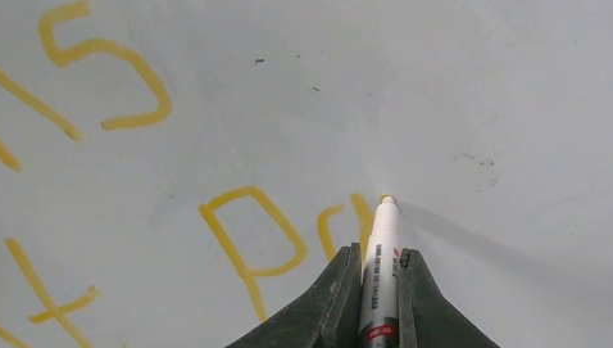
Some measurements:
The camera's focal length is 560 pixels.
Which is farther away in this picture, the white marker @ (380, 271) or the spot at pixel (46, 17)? The spot at pixel (46, 17) lies farther out.
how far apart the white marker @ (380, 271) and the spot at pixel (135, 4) Around 0.10 m.
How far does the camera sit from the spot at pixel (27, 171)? Depth: 0.19 m.
